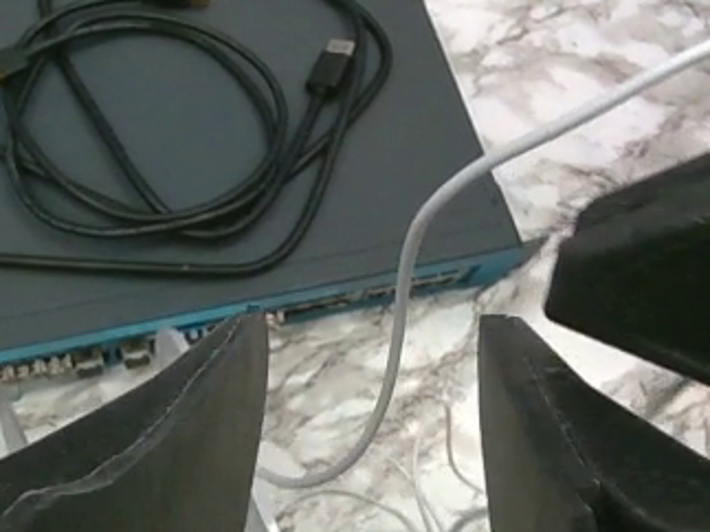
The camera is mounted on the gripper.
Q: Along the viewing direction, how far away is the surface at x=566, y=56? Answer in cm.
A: approximately 62.4 centimetres
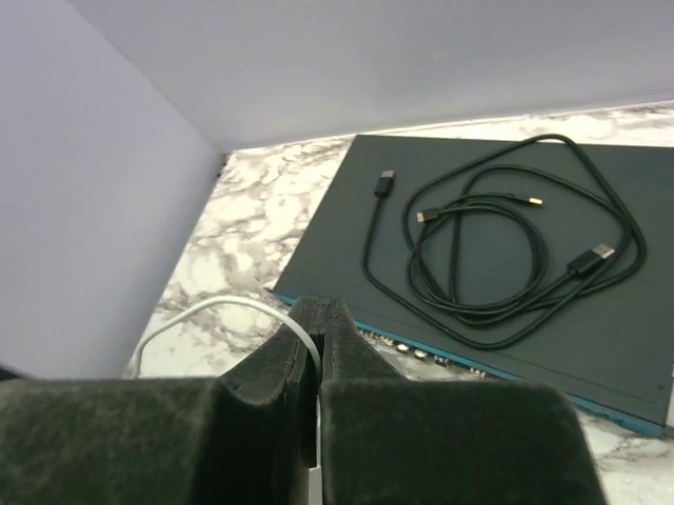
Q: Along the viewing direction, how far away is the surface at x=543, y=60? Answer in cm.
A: approximately 52.0 centimetres
